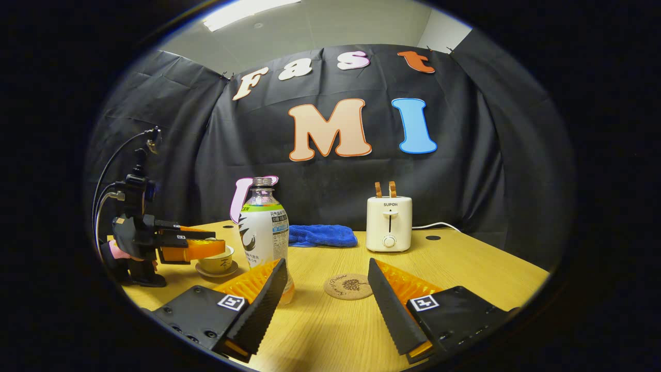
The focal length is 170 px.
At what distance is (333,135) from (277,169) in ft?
1.180

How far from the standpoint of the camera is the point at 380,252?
444 mm

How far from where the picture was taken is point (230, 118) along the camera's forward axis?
1003 mm

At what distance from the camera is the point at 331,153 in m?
0.762

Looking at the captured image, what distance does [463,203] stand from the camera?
57.1 centimetres

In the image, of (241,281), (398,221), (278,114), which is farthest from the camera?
(278,114)

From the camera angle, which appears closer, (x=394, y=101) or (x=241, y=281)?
(x=241, y=281)

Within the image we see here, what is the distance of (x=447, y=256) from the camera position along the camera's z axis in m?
0.336

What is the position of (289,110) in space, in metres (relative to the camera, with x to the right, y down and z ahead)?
(-0.227, -0.507, 0.812)

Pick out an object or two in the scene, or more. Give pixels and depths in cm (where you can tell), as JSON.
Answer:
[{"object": "round cork coaster", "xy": [348, 285], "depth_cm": 26.8}, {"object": "water bottle", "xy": [264, 232]}, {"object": "teacup", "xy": [217, 262], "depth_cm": 25.2}]

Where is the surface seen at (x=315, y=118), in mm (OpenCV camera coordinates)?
(-76, -418, 773)

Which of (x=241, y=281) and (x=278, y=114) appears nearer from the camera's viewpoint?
(x=241, y=281)

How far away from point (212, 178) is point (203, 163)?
243 mm

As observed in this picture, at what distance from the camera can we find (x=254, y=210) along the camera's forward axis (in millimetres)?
181

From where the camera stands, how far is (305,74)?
2.611 feet

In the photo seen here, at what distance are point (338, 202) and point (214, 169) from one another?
100.2 cm

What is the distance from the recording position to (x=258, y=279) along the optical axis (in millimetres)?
99

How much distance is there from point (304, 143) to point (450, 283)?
32.60 inches
